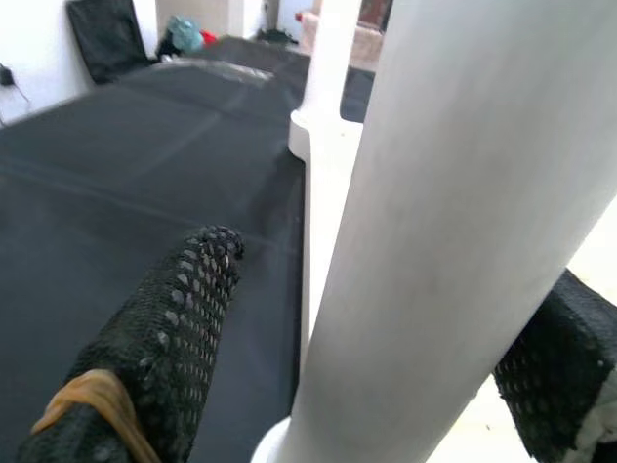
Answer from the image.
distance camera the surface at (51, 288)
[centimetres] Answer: 22.4
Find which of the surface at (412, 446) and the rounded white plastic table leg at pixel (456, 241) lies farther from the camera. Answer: surface at (412, 446)
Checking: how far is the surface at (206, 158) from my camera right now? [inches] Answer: 14.4
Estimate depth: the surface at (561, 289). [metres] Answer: 0.066
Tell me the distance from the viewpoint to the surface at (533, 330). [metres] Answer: 0.066
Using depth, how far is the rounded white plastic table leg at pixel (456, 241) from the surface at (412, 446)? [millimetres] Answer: 49
